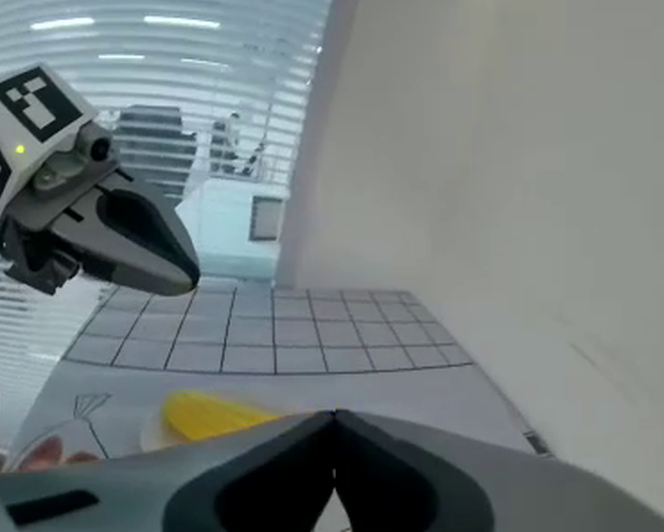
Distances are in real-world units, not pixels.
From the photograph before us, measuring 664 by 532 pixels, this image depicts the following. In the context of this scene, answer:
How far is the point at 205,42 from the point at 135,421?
518 mm

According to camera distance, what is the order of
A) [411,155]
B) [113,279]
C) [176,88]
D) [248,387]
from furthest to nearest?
1. [411,155]
2. [176,88]
3. [248,387]
4. [113,279]

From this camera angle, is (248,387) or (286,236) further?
(286,236)

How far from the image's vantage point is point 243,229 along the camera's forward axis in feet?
1.612

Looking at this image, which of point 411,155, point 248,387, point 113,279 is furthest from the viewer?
point 411,155

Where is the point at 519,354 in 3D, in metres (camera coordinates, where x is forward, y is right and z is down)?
(0.323, 0.264, 0.122)

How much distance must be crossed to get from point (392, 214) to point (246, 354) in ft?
1.173

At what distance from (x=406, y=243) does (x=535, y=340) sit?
30.4cm

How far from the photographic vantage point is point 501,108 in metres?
0.379

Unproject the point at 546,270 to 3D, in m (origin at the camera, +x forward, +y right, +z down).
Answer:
(0.301, 0.282, 0.003)

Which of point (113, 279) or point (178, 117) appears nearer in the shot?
point (113, 279)

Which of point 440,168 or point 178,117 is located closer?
point 178,117

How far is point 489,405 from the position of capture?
1.010ft

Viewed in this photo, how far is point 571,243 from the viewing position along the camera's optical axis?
27.0 cm

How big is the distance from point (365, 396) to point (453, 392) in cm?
12.7

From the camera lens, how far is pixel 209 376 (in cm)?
28.4

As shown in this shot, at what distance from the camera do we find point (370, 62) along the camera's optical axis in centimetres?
38.6

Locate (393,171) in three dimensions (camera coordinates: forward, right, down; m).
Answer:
(0.475, 0.112, -0.172)

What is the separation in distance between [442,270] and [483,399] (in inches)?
10.04

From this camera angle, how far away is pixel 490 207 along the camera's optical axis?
0.401 m

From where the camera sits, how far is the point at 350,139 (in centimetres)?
43.3

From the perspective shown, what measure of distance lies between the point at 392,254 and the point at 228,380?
385 mm

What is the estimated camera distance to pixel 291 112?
1.371ft
